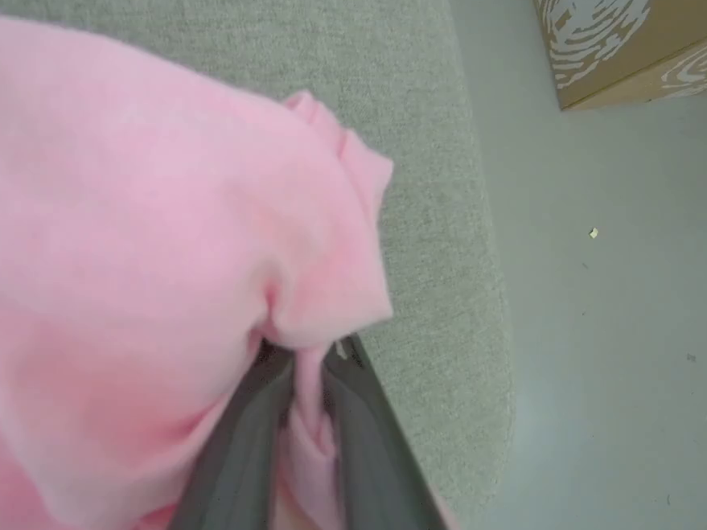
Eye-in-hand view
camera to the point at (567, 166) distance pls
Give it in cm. The camera is 55.7 centimeters from the point at (567, 166).
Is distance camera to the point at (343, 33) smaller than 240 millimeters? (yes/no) yes
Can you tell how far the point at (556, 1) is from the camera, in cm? Around 58.8 centimeters.
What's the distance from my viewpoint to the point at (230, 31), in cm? Approximately 14.2 centimeters.
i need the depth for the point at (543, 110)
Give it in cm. The point at (543, 110) sits about 57.0 centimeters away.
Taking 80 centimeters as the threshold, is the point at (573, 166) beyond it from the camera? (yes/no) no
